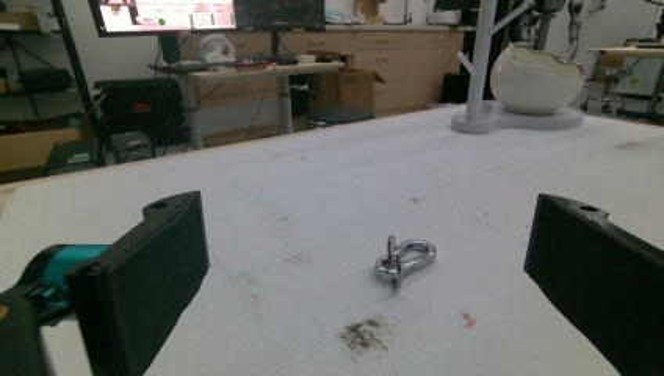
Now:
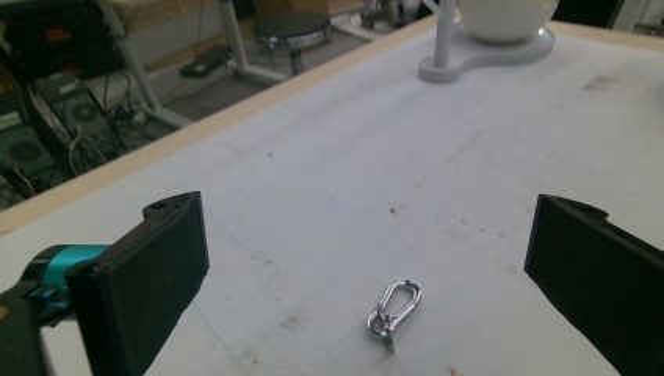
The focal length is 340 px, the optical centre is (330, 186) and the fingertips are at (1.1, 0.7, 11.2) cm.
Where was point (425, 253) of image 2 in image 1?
[443, 228]
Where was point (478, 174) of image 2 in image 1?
[504, 187]
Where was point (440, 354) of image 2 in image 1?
[453, 301]
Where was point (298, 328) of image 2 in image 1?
[302, 264]
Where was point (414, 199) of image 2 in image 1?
[437, 195]
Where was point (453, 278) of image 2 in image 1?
[472, 248]
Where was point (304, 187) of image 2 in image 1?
[330, 179]
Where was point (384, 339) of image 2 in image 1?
[391, 281]
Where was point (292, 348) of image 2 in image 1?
[291, 277]
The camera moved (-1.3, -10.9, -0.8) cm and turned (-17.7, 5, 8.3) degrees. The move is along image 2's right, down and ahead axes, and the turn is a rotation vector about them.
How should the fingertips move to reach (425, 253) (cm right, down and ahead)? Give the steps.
Same point in image 1: (443, 228)
Lens distortion: small
With the camera's turn undone = (443, 228) rotated by (17.7, -5, -8.3) degrees = (410, 108)
Disparity in y = 108 - 253 = -145 px
Pixels from centre = 108 - 186 = -78 px
Depth = (focal length * move down - pixels from centre * move ahead) / disparity = (340 * (-10.9) - (-78) * (-0.8)) / (-145) = (-3706 - 62.4) / (-145) = -3768.4 / (-145) = 26.0 cm
Right of the camera = (x - centre x) * depth / focal length = (425 - 330) * 26.0 / 340 = 7.3 cm
Down from the camera = (y - centre y) * depth / focal length = (253 - 186) * 26.0 / 340 = 5.1 cm
Offset = (right, down, depth) - fingertips = (7.3, 5.1, 26.0) - (1.1, 0.7, 11.2) = (6.2, 4.4, 14.8) cm
Would closing now pinch that exact spot? no
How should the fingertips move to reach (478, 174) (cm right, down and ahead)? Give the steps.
Same point in image 1: (504, 187)
Lens distortion: small
With the camera's turn undone = (504, 187) rotated by (17.7, -5, -8.3) degrees = (468, 57)
Disparity in y = 57 - 174 = -117 px
Pixels from centre = 57 - 186 = -129 px
Depth = (focal length * move down - pixels from centre * move ahead) / disparity = (340 * (-10.9) - (-129) * (-0.8)) / (-117) = (-3706 - 103.2) / (-117) = -3809.2 / (-117) = 32.6 cm
Right of the camera = (x - centre x) * depth / focal length = (478 - 330) * 32.6 / 340 = 14.2 cm
Down from the camera = (y - centre y) * depth / focal length = (174 - 186) * 32.6 / 340 = -1.2 cm
Offset = (right, down, depth) - fingertips = (14.2, -1.2, 32.6) - (1.1, 0.7, 11.2) = (13.1, -1.9, 21.4) cm
Would closing now pinch that exact spot? no
